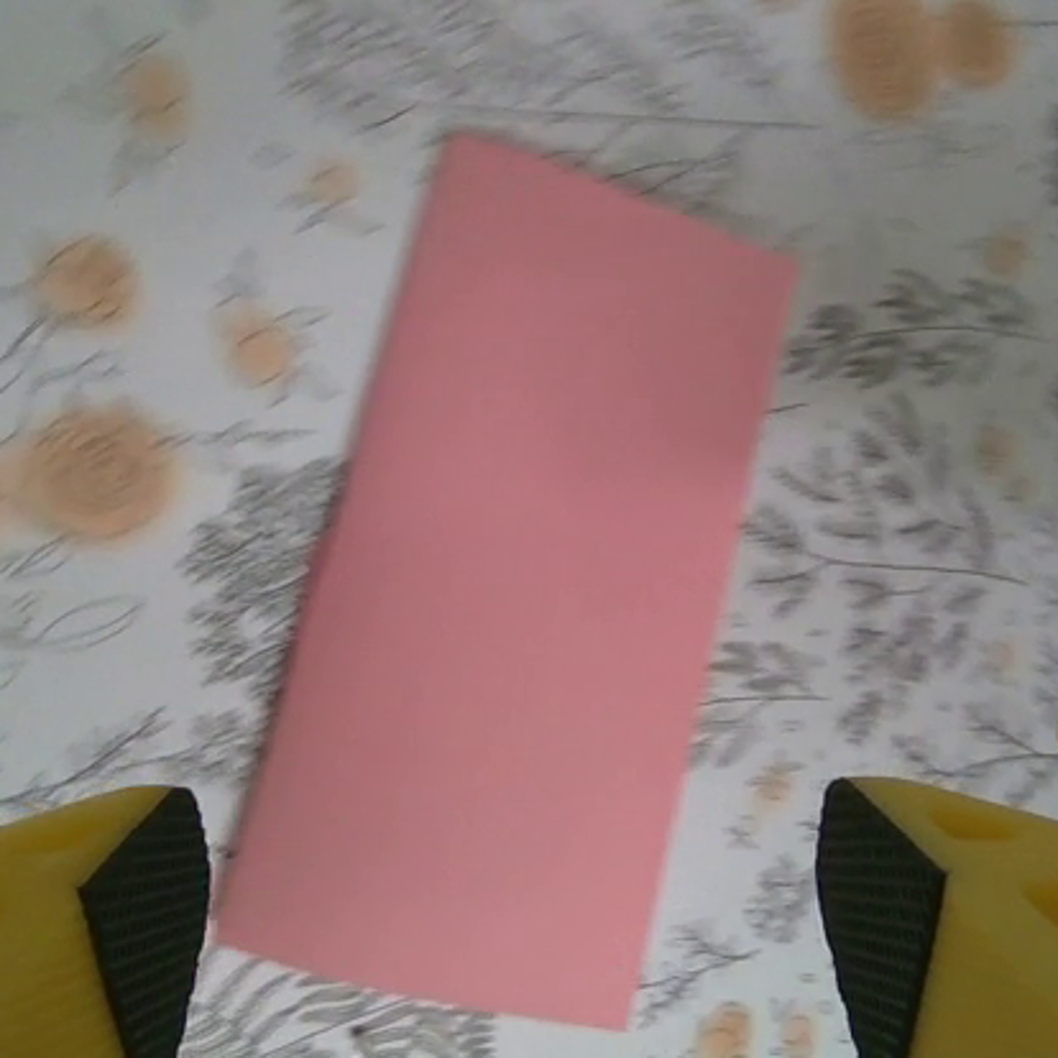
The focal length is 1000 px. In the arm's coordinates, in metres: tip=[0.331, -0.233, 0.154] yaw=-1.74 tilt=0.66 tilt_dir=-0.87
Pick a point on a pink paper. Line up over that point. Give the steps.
Pink paper: at (458, 824)
Going straight down, the gripper lands at: (226, 646)
Error right in the picture ≈ 0.055 m
Error up in the picture ≈ -0.047 m
Picture right, in the arm's axes = (cos(yaw), sin(yaw)) = (cos(-1.74), sin(-1.74)) = (-0.168, -0.986)
Picture up, in the arm's axes = (-sin(yaw), cos(yaw)) = (0.986, -0.168)
Move = error right · picture right + error up · picture up = 0.055 · (-0.168, -0.986) + (-0.047) · (0.986, -0.168) = (-0.056, -0.046) m
New position = tip + move = (0.331, -0.233) + (-0.056, -0.046) = (0.275, -0.279) m
Length of the move = √((-0.056)² + (-0.046)²) = 0.072 m
Lined up before the move (within 0.02 m)? 0.072 ≥ 0.02, so no
